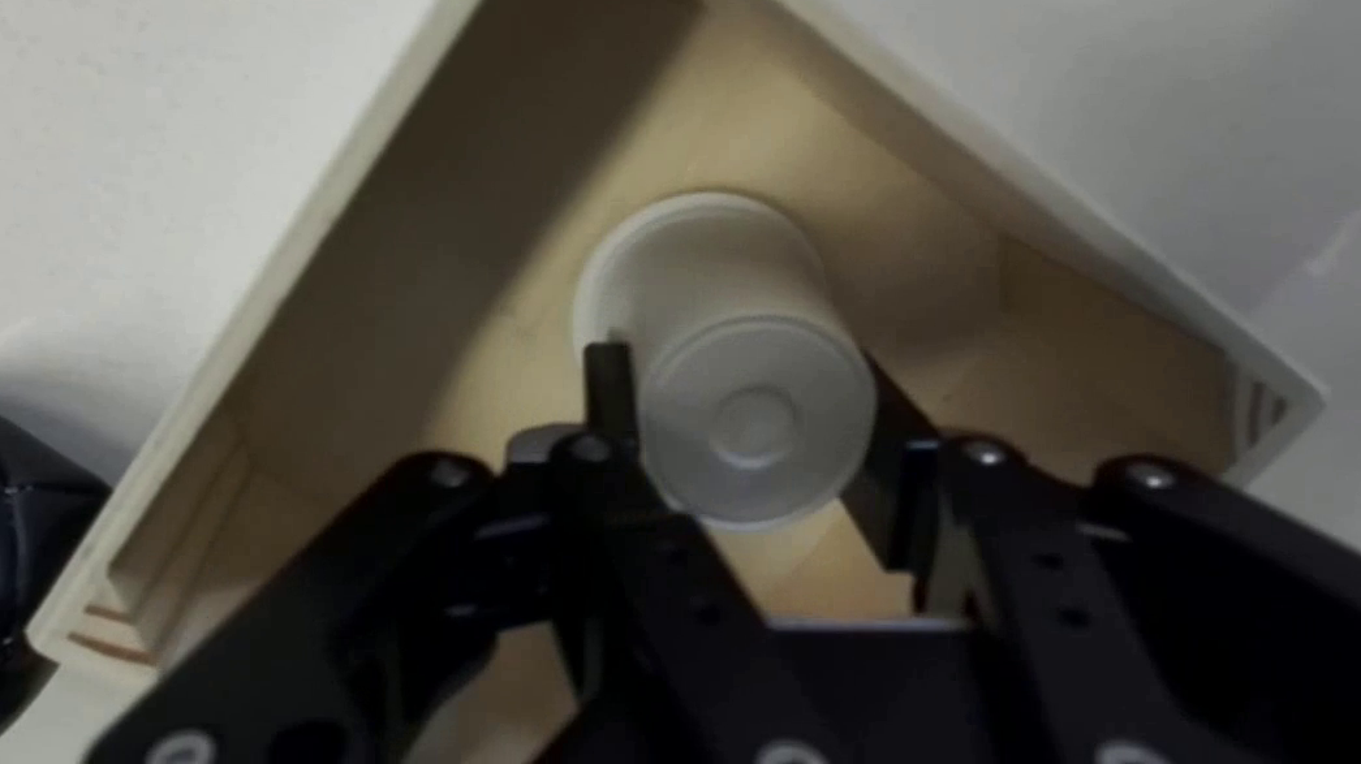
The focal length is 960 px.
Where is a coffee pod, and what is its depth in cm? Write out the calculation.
Location: (706, 263)
Edges: (643, 210), (817, 509)
Apparent size = √((817 − 643)² + (509 − 210)²) = 346 px
True size ≈ 6.4 cm
Depth = focal length × true size ÷ apparent size = 960 × 6.4 ÷ 346 = 17.8 cm
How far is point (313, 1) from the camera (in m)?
0.17
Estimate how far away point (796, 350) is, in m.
0.14
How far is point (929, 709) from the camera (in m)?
0.09
